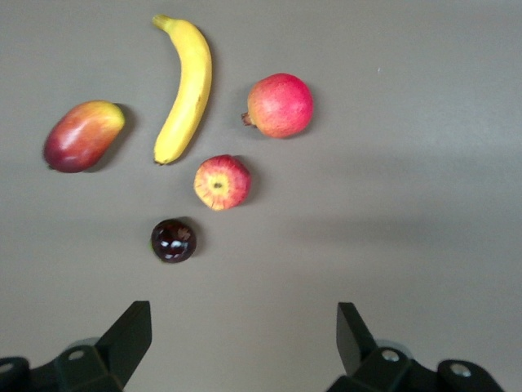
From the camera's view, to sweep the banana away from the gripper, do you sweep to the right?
No
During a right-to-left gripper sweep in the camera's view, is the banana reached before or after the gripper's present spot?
After
